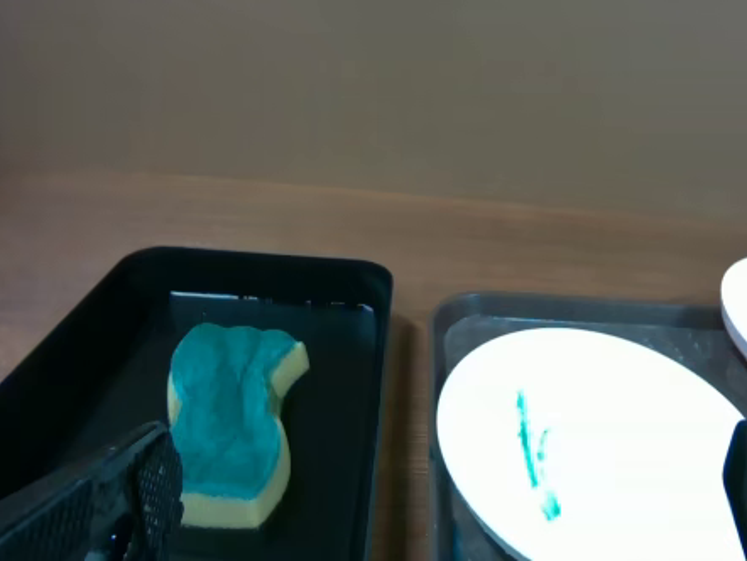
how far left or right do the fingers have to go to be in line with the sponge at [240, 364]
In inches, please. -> left: 5 in
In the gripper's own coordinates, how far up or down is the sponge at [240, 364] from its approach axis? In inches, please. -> down: 5 in
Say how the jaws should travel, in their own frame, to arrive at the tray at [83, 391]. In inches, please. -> left: 9 in / down: 5 in / forward: 7 in
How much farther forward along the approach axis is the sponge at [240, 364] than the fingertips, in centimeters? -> around 18 cm
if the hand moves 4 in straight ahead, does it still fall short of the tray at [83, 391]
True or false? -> true
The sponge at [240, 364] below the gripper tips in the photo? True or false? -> false
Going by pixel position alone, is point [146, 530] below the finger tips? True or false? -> true
